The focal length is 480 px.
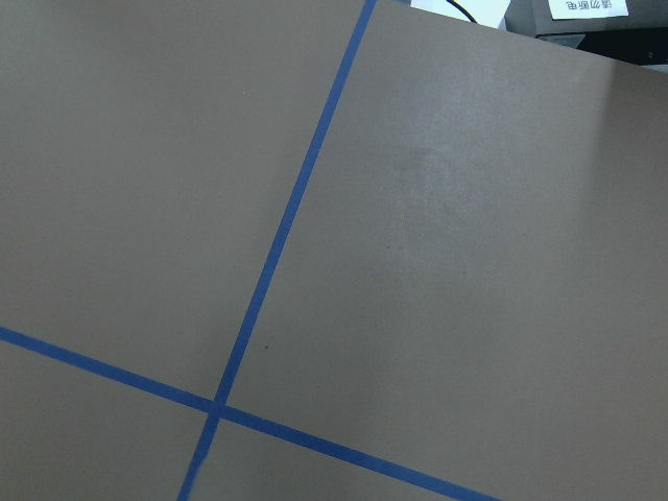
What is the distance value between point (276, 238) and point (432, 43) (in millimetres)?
236

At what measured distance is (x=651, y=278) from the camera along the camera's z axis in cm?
39.7

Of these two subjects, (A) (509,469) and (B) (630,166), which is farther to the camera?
(B) (630,166)

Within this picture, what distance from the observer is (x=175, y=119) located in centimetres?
43.9

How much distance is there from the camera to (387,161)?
42.5 centimetres

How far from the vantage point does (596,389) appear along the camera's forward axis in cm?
37.7

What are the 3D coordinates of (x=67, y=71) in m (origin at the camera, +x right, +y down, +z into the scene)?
(-0.252, -0.167, 0.452)

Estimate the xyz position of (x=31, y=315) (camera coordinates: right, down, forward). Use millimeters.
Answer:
(-252, 56, 399)

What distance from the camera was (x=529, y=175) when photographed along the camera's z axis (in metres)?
0.42

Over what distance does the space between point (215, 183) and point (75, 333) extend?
0.556ft

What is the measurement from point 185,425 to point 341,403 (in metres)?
0.12

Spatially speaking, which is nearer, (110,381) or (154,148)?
(110,381)

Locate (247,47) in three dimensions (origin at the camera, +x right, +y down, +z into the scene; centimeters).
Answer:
(-8.2, -19.0, 45.5)

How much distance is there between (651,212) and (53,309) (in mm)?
511

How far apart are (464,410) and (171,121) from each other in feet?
1.16

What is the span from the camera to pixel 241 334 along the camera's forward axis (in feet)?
1.29

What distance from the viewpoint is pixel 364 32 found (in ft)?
1.50

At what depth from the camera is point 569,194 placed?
41.5 cm

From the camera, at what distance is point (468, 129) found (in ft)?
1.41

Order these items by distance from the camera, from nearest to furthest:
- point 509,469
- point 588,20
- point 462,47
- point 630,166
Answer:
point 509,469 < point 630,166 < point 462,47 < point 588,20

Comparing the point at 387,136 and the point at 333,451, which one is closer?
the point at 333,451

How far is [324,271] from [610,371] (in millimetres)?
241

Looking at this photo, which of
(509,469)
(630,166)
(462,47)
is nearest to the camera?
(509,469)
